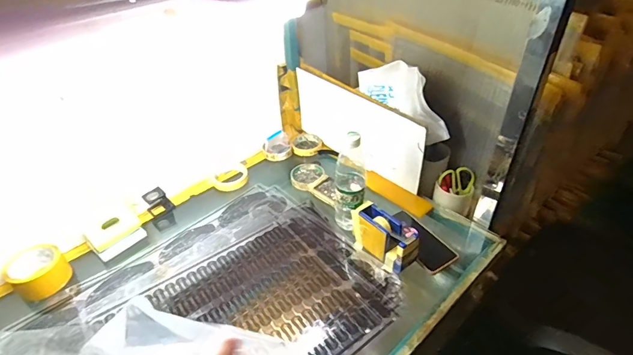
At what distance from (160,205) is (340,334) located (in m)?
0.549

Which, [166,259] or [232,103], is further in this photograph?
[232,103]

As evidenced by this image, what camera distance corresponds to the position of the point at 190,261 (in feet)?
2.648

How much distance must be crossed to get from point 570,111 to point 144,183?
1018 mm

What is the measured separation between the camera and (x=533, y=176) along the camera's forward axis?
81.5 cm

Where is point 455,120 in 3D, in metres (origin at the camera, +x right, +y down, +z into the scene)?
(0.332, -0.136, 0.929)

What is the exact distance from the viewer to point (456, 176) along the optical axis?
35.64 inches

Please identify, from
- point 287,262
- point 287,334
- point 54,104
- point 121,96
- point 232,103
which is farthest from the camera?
point 232,103

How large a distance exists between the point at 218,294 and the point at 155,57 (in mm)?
608

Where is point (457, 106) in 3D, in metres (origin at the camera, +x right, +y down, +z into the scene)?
(0.329, -0.166, 0.908)

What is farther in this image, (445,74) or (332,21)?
(332,21)

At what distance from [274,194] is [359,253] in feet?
0.922

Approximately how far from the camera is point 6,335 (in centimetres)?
68.8

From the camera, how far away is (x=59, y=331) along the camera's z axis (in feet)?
2.247

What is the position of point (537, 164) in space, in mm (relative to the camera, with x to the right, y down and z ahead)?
(451, -26, 794)

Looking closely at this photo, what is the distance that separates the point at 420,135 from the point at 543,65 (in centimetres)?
26.8

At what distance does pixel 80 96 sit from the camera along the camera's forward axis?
2.960ft

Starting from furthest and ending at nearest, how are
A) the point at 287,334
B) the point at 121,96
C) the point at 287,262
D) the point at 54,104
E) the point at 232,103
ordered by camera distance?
the point at 232,103 → the point at 121,96 → the point at 54,104 → the point at 287,262 → the point at 287,334

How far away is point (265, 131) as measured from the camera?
1155mm

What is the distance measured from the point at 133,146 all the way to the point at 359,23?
26.99 inches

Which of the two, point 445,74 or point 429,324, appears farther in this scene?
point 445,74

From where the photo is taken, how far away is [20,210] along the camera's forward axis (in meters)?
0.868

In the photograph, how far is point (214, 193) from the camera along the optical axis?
0.999 m
